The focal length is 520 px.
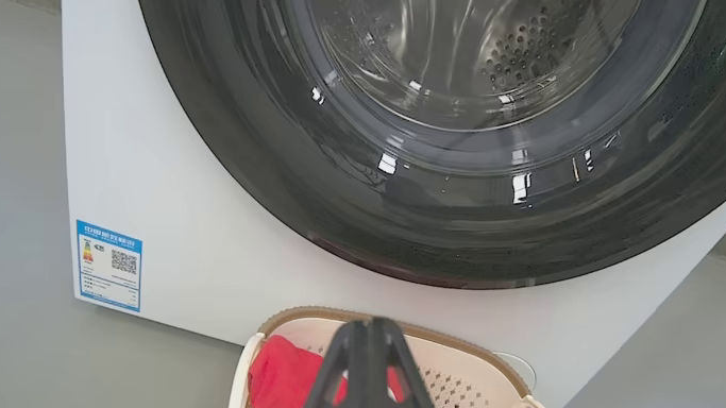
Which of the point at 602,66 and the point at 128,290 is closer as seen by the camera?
the point at 602,66

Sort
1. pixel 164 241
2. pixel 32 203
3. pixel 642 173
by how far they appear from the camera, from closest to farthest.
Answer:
pixel 642 173 < pixel 164 241 < pixel 32 203

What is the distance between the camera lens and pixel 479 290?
49.7 cm

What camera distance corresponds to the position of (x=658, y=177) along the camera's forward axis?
0.379 meters

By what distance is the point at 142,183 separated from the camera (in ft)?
1.544

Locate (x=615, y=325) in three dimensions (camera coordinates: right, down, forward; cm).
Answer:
(25.4, 12.3, 50.4)

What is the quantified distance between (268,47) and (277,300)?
257 millimetres

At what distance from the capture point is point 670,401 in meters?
0.741

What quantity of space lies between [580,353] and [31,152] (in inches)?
29.72

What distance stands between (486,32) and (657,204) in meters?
0.184

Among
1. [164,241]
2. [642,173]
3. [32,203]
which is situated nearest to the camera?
[642,173]

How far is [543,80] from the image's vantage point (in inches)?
15.94

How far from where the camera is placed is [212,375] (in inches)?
21.56

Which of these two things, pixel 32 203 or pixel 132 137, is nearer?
pixel 132 137

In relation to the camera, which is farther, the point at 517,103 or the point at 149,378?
the point at 149,378

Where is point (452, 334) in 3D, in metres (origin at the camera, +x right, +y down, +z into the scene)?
(0.093, 0.137, 0.532)

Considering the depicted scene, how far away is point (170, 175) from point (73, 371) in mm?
226

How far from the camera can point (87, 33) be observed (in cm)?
40.4

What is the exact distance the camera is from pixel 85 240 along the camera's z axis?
1.698 feet

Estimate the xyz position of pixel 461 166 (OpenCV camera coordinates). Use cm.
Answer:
(8.5, -3.1, 44.6)

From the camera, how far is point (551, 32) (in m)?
0.386

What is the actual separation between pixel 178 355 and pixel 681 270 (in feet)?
1.685

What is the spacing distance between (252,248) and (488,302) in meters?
0.235
